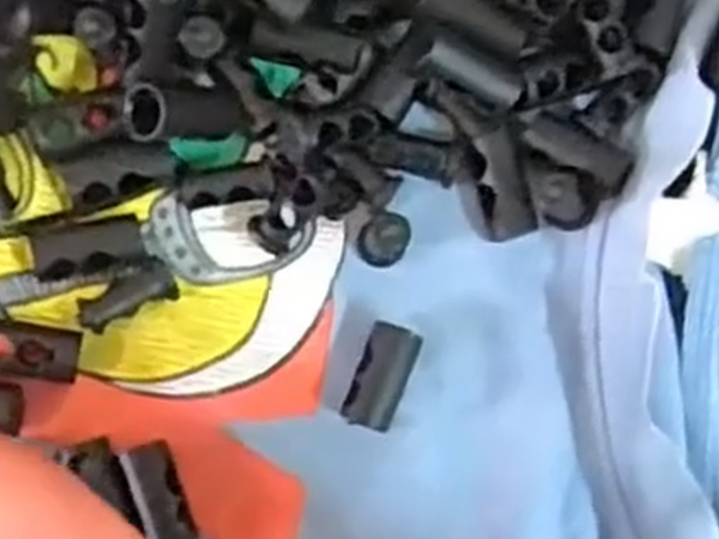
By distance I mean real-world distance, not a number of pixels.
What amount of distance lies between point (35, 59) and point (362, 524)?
3.76 inches

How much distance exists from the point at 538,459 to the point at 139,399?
0.07 meters

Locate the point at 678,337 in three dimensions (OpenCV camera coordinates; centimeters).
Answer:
(5.5, 1.2, 20.1)

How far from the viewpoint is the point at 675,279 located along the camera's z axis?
202mm

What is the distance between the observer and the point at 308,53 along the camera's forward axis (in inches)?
7.95

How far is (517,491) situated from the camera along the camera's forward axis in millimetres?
201

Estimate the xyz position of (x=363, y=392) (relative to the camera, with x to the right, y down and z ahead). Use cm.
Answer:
(0.1, 2.1, 19.8)

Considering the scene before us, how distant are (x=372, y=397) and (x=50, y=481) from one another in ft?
0.27

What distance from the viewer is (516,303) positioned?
20.7cm

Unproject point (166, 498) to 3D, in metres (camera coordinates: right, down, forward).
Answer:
(-0.032, 0.038, 0.193)

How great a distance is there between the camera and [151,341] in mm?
199

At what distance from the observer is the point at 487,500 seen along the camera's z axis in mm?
201

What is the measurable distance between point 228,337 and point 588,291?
0.06 m

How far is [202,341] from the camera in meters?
0.20

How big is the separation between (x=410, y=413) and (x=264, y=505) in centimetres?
3.0

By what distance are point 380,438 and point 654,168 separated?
0.07 metres

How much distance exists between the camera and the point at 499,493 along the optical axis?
7.92 inches

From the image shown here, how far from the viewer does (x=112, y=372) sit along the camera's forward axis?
0.654 feet
